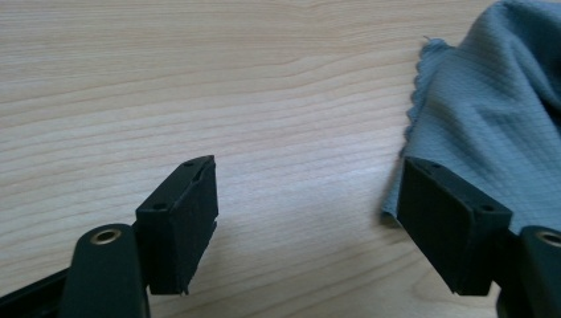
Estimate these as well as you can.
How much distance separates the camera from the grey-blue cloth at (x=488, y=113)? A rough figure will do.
128 mm

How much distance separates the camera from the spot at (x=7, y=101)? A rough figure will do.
135 mm

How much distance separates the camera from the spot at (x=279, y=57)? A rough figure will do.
167 mm

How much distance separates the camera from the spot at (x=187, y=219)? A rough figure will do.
71 mm

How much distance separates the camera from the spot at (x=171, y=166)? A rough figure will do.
126 mm

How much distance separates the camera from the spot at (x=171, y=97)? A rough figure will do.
145 mm

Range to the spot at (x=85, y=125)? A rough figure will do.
132 mm

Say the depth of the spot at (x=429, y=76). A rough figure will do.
170 mm

